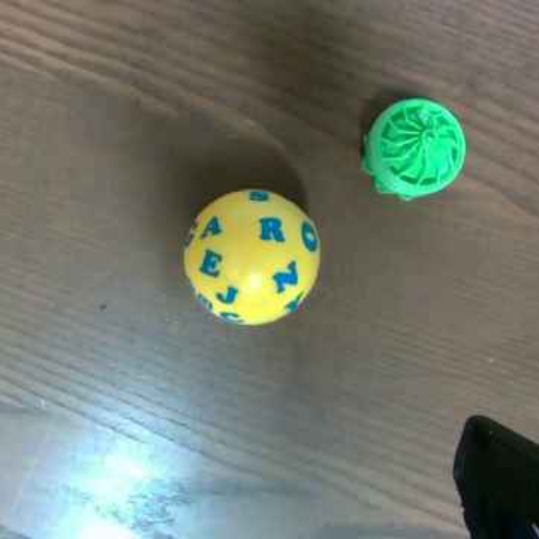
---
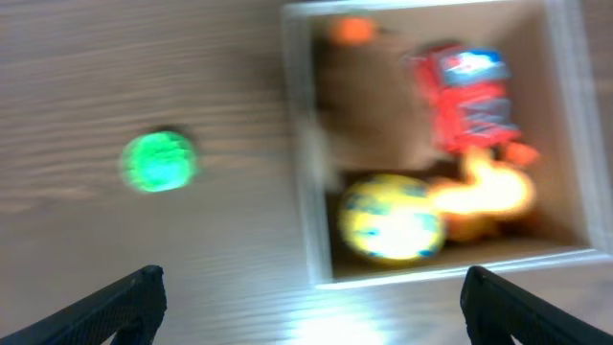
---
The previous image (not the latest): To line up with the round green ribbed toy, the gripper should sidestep right.
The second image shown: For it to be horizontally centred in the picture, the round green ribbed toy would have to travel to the right.
